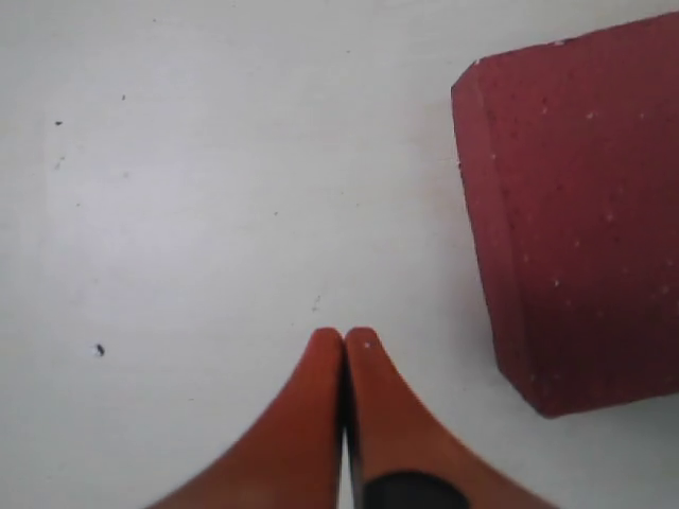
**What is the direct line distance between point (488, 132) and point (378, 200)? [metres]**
0.062 m or so.

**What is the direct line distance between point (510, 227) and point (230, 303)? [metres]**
0.121 m or so.

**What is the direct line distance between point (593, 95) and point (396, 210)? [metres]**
0.086 m or so.

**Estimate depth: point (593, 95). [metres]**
About 0.170 m.

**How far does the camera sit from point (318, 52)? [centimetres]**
I'd say 21.9 cm.

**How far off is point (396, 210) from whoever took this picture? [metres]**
Maybe 0.223 m.

